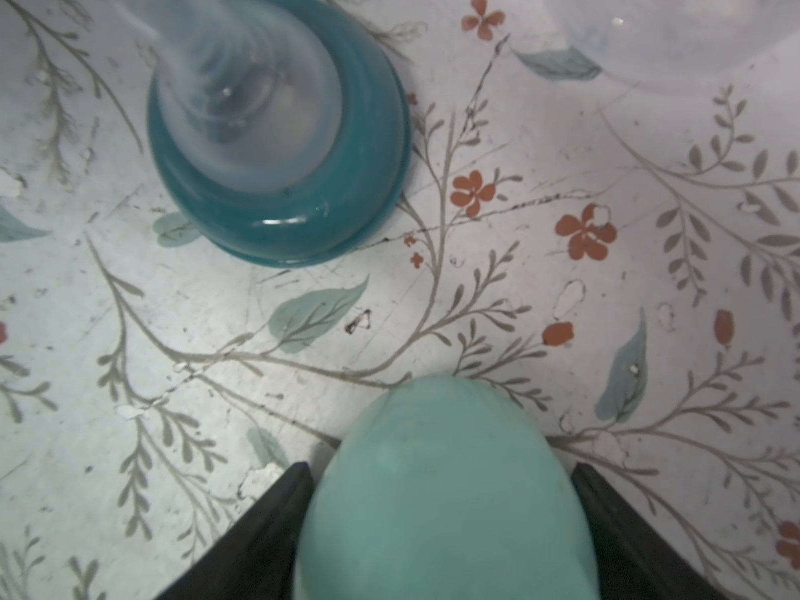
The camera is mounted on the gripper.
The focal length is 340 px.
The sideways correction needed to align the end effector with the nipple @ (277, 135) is 1.5 inches to the left.
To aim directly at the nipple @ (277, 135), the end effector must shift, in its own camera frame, up.
